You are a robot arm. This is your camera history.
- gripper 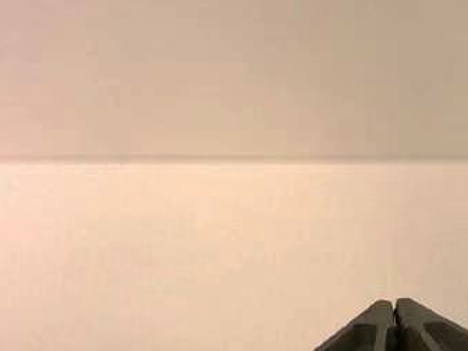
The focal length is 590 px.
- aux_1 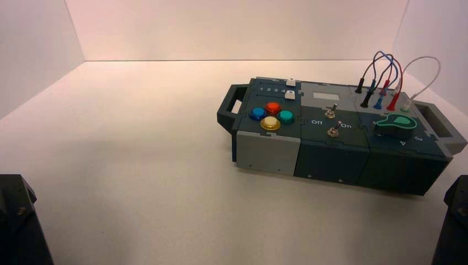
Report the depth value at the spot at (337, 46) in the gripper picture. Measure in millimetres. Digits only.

537

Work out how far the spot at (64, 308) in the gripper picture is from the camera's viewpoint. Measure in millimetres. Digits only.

553

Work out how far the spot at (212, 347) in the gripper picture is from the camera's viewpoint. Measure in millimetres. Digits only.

487

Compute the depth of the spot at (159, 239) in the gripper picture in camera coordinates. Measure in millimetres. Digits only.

591

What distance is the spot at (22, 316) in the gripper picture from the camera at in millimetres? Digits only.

557

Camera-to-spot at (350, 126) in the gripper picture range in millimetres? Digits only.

588

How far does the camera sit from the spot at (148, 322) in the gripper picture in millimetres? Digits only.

521

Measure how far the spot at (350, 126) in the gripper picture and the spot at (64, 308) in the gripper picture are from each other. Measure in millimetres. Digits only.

312

